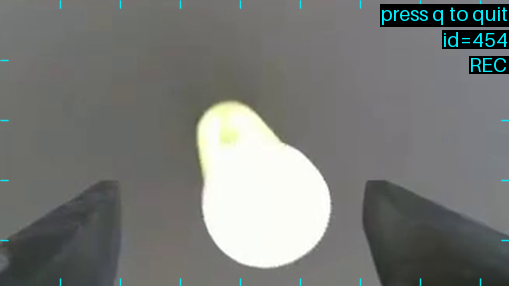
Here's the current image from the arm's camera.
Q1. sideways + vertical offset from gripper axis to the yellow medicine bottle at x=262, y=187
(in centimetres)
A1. right: 0.6 cm; up: 0.2 cm

